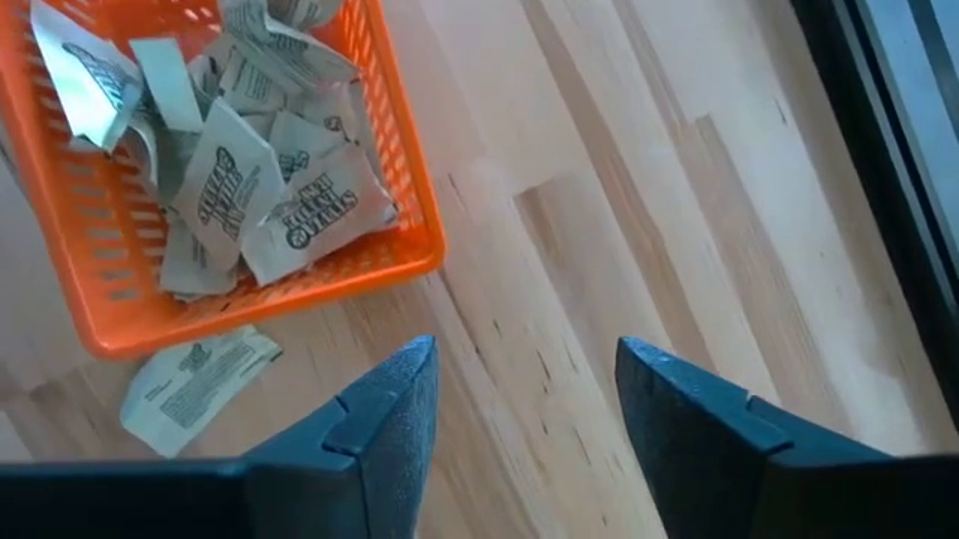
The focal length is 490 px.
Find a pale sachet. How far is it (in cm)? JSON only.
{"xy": [231, 189], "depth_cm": 17.1}
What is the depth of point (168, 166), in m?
0.18
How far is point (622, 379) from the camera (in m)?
0.10
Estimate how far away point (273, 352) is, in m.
0.21
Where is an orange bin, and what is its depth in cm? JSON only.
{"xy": [101, 223], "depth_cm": 15.9}
